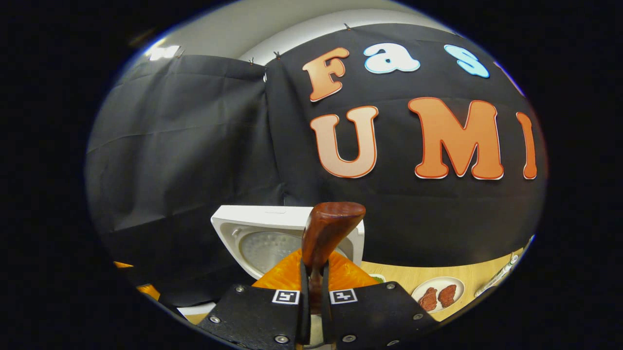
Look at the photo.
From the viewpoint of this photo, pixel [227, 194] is 0.696 m away.
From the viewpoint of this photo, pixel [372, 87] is 0.468 m away.
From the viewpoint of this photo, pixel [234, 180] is 0.731 m away.
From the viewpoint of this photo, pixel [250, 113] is 0.806 m away.
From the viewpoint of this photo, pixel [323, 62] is 0.560 m away.
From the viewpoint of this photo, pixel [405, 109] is 0.418 m away.
